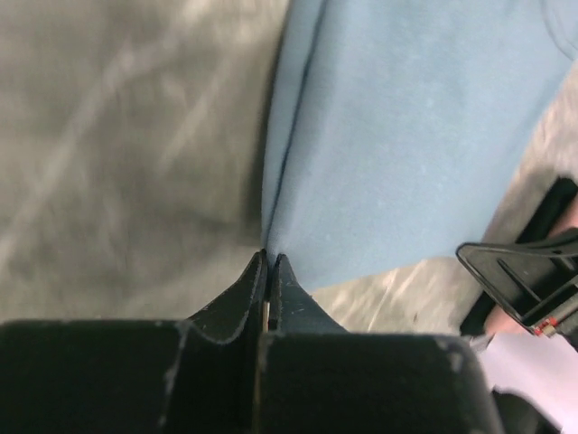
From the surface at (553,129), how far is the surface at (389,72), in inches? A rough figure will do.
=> Looks like 12 in.
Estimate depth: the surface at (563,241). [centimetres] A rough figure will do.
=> About 32 cm.
